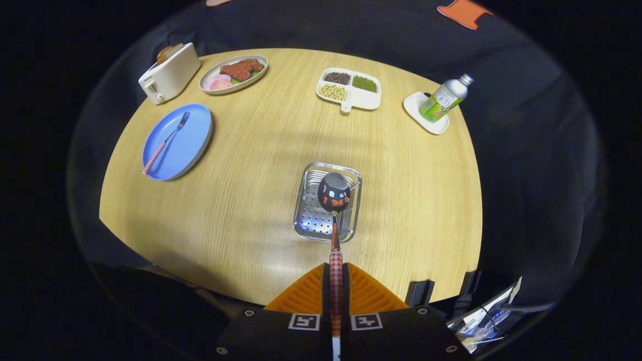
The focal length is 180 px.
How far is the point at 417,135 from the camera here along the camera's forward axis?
36.9 cm

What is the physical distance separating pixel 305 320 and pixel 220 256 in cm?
28.3

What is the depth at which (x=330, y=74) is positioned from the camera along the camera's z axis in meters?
0.40

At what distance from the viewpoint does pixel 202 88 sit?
34.2cm

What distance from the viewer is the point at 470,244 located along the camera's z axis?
300 mm

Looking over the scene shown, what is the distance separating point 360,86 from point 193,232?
0.51m

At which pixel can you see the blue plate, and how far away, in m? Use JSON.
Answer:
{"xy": [194, 149], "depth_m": 0.309}

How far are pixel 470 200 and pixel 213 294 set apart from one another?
607mm

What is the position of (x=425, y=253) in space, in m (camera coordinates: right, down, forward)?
(0.202, 0.162, 0.291)

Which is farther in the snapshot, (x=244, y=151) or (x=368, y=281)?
(x=244, y=151)

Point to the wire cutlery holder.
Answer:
(309, 216)

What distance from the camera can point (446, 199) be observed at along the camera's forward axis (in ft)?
1.07

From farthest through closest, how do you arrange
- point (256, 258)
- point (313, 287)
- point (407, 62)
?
point (407, 62)
point (256, 258)
point (313, 287)

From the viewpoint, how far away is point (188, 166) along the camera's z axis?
283 millimetres

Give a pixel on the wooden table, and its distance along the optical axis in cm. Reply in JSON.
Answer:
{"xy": [254, 194], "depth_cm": 30.5}

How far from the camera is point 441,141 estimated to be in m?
0.37

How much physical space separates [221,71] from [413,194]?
0.61 metres

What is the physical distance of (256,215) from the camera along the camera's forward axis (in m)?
0.29

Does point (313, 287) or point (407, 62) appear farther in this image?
point (407, 62)

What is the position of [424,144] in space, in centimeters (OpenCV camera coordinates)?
(23.1, -9.6, 36.3)
